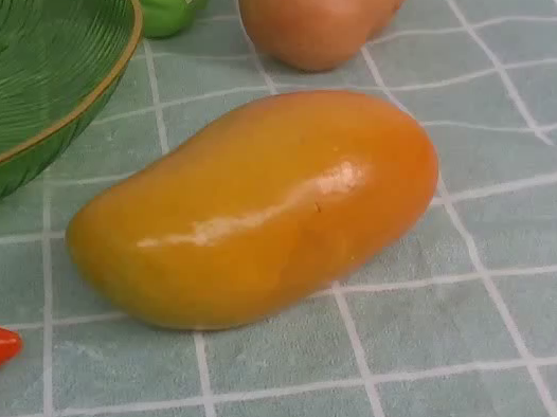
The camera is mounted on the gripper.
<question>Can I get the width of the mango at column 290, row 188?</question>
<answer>~6.3 cm.</answer>
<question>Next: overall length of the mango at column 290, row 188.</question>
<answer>~11.3 cm.</answer>
